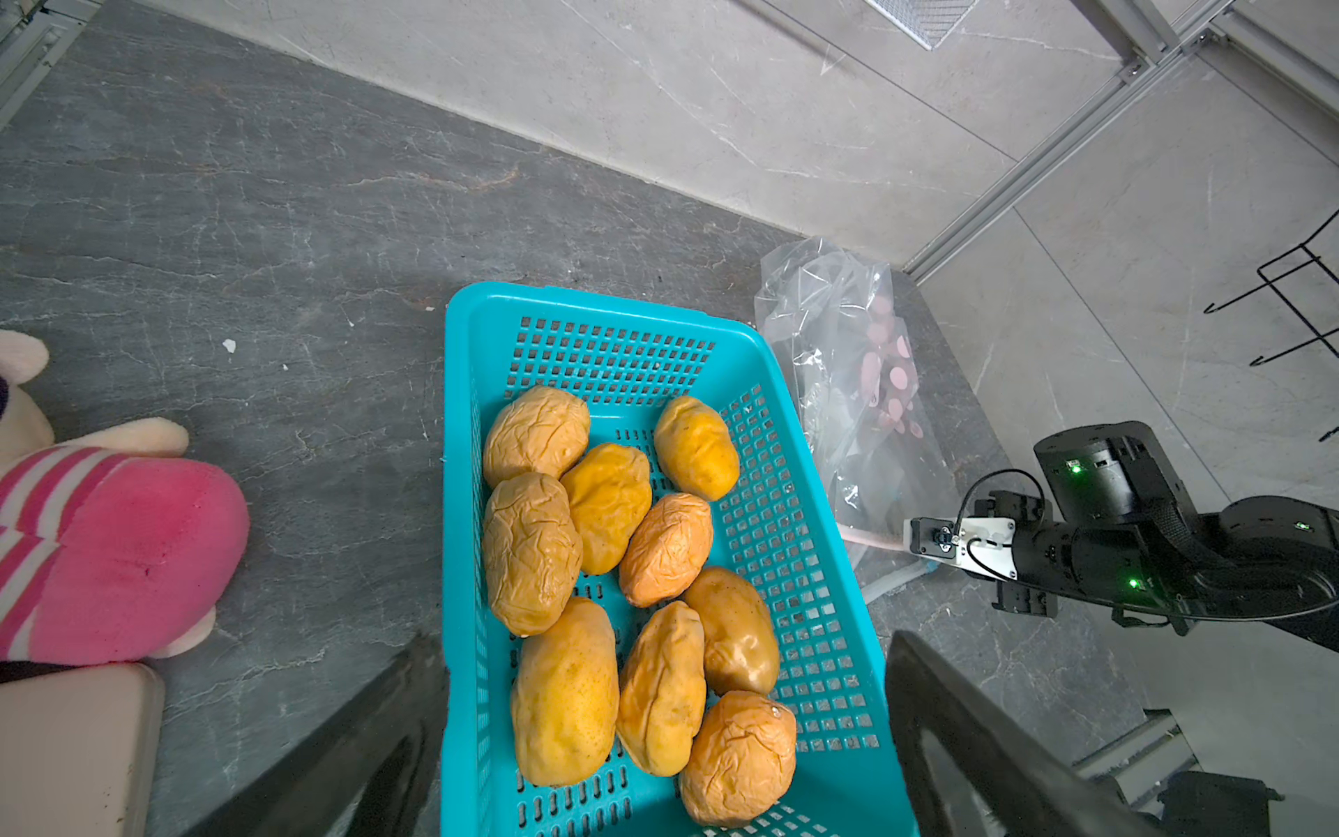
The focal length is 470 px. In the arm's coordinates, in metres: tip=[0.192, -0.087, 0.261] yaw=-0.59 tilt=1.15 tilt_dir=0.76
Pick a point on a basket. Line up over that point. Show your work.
Basket: pixel (625, 353)
Going straight down, the gripper lands at: (480, 729)
Gap right in the image ≈ 0.049 m
Gap up in the image ≈ 0.240 m
Image right, in the arm's axes = (cos(yaw), sin(yaw)) = (cos(-0.59), sin(-0.59)) = (0.831, -0.556)
Image up, in the arm's axes = (-sin(yaw), cos(yaw)) = (0.556, 0.831)
Move = gap right * image right + gap up * image up = 0.049 * (0.831, -0.556) + 0.240 * (0.556, 0.831) = (0.174, 0.172) m
Target = tip + move = (0.192, -0.087) + (0.174, 0.172) = (0.366, 0.085) m
Distance to move = sqrt(0.174^2 + 0.172^2) = 0.245 m
Lined up before moving (within 0.02 m)? 0.245 >= 0.02, so no
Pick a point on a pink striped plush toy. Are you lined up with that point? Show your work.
Pink striped plush toy: pixel (123, 521)
Going straight down, the gripper lands at: (480, 729)
Gap right in the image ≈ -0.177 m
Gap up in the image ≈ 0.065 m
Image right, in the arm's axes = (cos(yaw), sin(yaw)) = (cos(-0.59), sin(-0.59)) = (0.831, -0.556)
Image up, in the arm's axes = (-sin(yaw), cos(yaw)) = (0.556, 0.831)
Move = gap right * image right + gap up * image up = -0.177 * (0.831, -0.556) + 0.065 * (0.556, 0.831) = (-0.111, 0.152) m
Target = tip + move = (0.192, -0.087) + (-0.111, 0.152) = (0.081, 0.065) m
Distance to move = sqrt((-0.111)^2 + 0.152^2) = 0.188 m
Lined up (within 0.02 m)? 0.188 >= 0.02, so no
